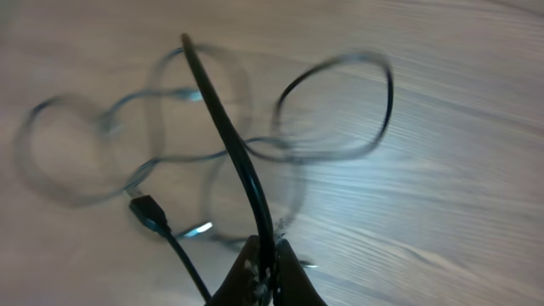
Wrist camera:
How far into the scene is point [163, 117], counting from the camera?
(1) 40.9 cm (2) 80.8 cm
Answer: 1
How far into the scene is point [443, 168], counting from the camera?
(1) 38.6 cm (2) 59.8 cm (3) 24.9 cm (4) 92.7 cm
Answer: 1
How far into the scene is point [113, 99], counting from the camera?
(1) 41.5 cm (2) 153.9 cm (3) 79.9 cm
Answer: 1
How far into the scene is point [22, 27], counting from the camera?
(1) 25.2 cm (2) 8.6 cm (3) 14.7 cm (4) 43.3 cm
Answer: 4
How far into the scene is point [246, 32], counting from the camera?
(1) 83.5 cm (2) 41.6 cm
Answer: 2
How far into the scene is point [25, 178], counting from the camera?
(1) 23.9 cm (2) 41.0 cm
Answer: 2
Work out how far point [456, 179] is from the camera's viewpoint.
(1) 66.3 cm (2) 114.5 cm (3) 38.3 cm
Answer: 3
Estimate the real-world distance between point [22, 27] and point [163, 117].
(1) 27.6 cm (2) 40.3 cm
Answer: 1
